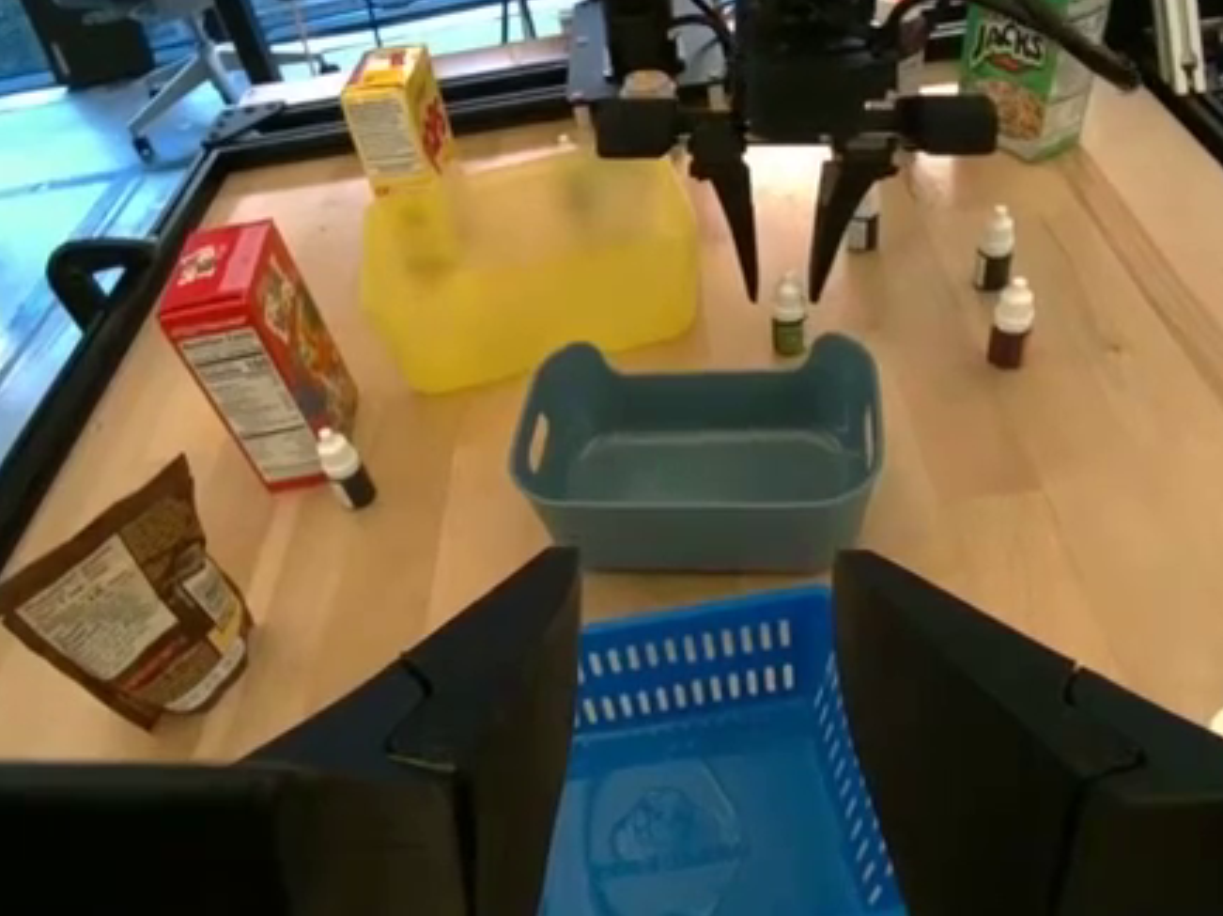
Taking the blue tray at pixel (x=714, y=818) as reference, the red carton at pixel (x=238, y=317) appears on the left side in the photo.
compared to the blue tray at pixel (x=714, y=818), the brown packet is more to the left in this shot.
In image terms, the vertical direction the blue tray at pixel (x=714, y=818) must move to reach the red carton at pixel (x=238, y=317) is up.
